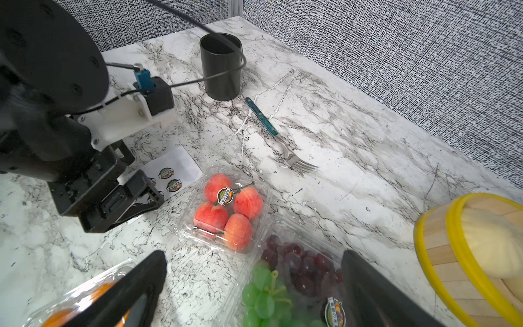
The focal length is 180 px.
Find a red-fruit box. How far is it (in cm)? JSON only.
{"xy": [224, 219], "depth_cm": 23.3}
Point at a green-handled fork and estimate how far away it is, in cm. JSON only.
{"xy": [302, 166], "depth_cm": 33.7}
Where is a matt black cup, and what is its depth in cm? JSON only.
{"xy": [220, 58], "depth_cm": 33.9}
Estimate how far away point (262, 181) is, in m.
0.32
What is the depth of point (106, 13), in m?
0.49
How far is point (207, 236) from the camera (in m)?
0.24
